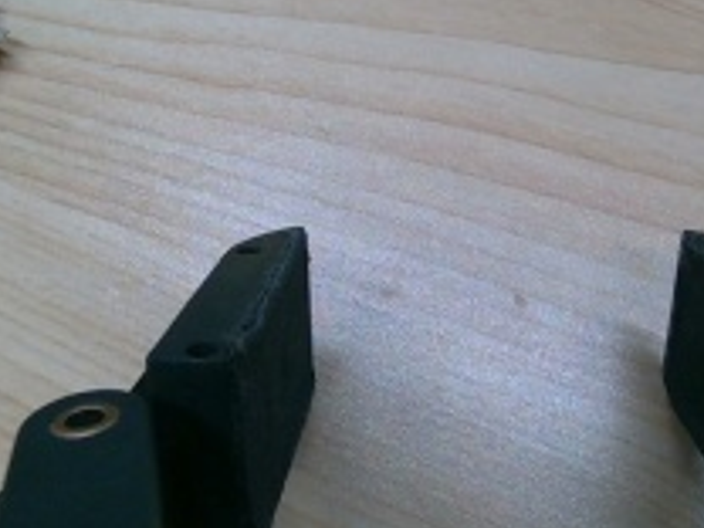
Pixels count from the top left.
Work out how far pixel (539, 282) is from the camera's viewpoint.
113 mm
From where this photo was taken, how far away is pixel (22, 255)?
124 mm
How much more distant from the viewpoint is pixel (519, 194) than pixel (431, 482)?
22 mm
Tell me by how much pixel (242, 18) is farther from the camera than pixel (509, 272).
33 mm
